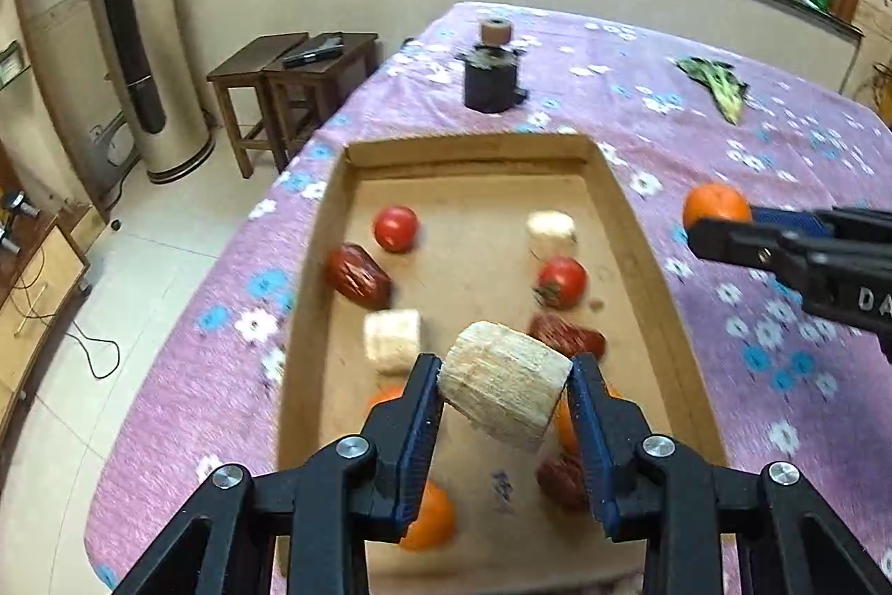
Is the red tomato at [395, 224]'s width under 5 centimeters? Yes.
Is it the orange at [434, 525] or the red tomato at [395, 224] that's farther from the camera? The red tomato sits farther back.
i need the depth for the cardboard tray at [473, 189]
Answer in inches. 13.3 inches.
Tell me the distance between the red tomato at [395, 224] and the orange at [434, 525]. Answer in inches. The distance is about 7.2 inches.
